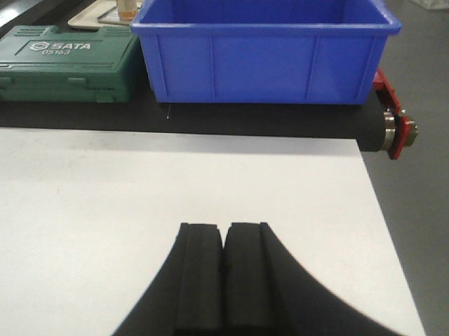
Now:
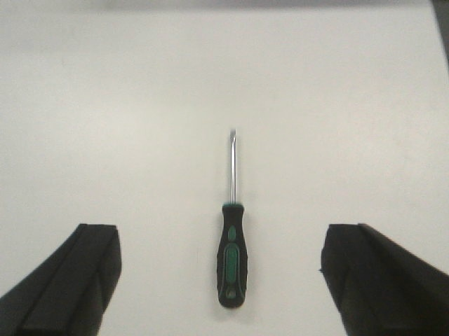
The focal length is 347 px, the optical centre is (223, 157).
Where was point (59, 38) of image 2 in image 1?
[57, 170]
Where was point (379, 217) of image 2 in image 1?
hidden
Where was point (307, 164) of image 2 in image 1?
hidden
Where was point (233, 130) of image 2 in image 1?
hidden
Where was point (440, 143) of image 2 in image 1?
[380, 266]
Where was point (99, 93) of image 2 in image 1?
[85, 217]
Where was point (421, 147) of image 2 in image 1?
[365, 268]
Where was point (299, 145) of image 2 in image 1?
hidden
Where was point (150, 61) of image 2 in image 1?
[135, 191]
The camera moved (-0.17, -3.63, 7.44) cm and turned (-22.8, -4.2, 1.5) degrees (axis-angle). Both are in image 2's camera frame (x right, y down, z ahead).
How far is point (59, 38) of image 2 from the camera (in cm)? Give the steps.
In image 1: (57, 170)
Lens distortion: small
With the camera's turn undone = (57, 170) rotated by (22.8, 4.2, -1.5) degrees = (77, 32)
Shift in x = 77 - 59 = 18 px
Pixels from centre = 77 - 223 = -146 px
Depth = (focal length × move right - pixels from centre × move ahead) / shift = (347 × (-0.17) - (-146) × 7.44) / 18 = (-58.99 - (-1086.24)) / 18 = 1027.25 / 18 = 57.1 cm
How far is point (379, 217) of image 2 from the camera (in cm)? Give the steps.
In image 1: hidden, so can't triangulate
Depth ≈ 39.2 cm
